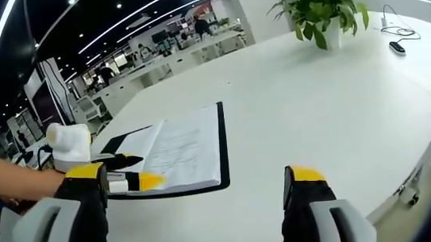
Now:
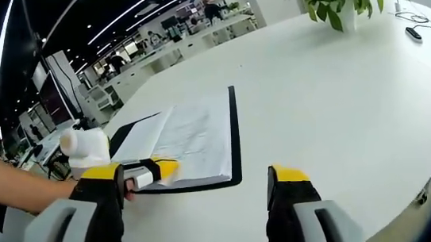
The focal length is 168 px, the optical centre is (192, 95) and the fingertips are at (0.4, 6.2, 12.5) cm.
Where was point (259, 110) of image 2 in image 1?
[246, 124]
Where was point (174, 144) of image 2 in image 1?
[166, 153]
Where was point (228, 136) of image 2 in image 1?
[217, 146]
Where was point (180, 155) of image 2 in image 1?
[172, 163]
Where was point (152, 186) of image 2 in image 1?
[147, 191]
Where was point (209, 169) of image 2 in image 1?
[200, 175]
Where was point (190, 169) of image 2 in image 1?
[182, 175]
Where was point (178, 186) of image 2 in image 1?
[171, 190]
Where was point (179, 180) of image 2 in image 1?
[172, 186]
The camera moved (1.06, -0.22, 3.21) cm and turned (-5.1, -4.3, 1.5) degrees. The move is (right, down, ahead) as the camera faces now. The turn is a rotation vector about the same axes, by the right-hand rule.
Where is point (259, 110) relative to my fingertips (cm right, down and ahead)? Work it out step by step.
In image 1: (246, 124)
Lens distortion: small
Without the rotation = (246, 124) rotated by (5.1, 4.3, -1.5) degrees = (260, 108)
Disparity in y = 108 - 110 = -2 px, too small to triangulate
Depth ≈ 32.9 cm
Right of the camera ≈ 14.1 cm
Down from the camera ≈ 3.2 cm
From the fingertips = (right, down, depth) - fingertips = (14.1, 3.2, 32.9) - (0.4, 6.2, 12.5) = (13.7, -3.0, 20.4) cm
Between the fingers? no
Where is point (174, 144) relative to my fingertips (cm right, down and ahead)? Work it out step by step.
In image 1: (166, 153)
Lens distortion: small
Without the rotation = (166, 153) rotated by (5.1, 4.3, -1.5) degrees = (181, 137)
Disparity in x = 181 - 174 = 7 px, too small to triangulate
Depth ≈ 35.3 cm
Right of the camera ≈ -4.0 cm
Down from the camera ≈ 10.8 cm
From the fingertips = (right, down, depth) - fingertips = (-4.0, 10.8, 35.3) - (0.4, 6.2, 12.5) = (-4.4, 4.6, 22.8) cm
Between the fingers? no
